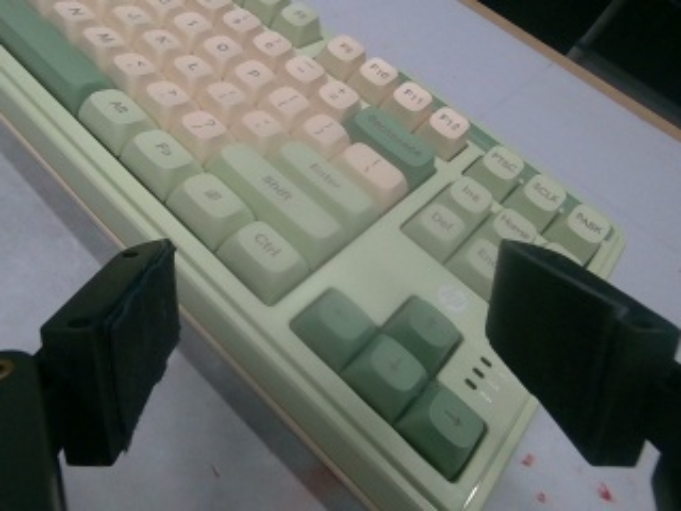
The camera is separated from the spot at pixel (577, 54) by 147.9 cm.
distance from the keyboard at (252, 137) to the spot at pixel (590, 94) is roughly 31.6 cm
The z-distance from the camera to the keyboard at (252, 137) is 15.9 cm.
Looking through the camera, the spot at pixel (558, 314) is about 8.3 cm away.
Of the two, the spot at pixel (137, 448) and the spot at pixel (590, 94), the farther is the spot at pixel (590, 94).
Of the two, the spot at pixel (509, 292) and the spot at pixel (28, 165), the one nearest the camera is the spot at pixel (509, 292).
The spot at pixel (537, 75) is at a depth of 36.1 cm.
